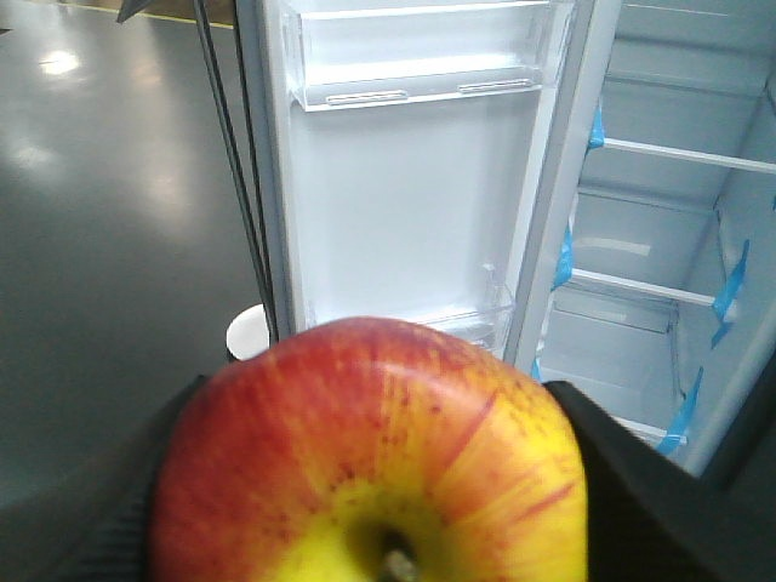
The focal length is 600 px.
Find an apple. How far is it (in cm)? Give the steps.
Location: (372, 449)
Edges: (169, 449), (576, 449)
Size in pixels = 576 - 169 = 407 px
Real size ≈ 6.1 cm
Depth = focal length · real size / size in pixels = 600 · 6.1 / 407 = 9.0 cm
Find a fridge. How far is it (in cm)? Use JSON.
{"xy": [537, 181], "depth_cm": 75.7}
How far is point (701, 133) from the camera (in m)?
1.190
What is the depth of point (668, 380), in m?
1.295
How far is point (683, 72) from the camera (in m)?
1.134
